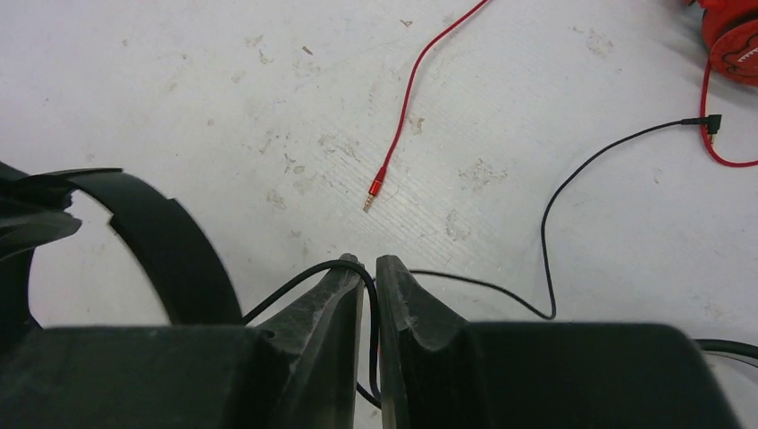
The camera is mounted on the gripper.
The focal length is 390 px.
How much do the fingers need to go left or right to get in line with the gold-tipped plug at x=375, y=189? Right by 0.003 meters
What lateral offset separates the angled plug at x=708, y=121 from the gripper's fingertips? Right by 0.251 meters
camera to the gold-tipped plug at x=375, y=189 distance pls 0.316 meters
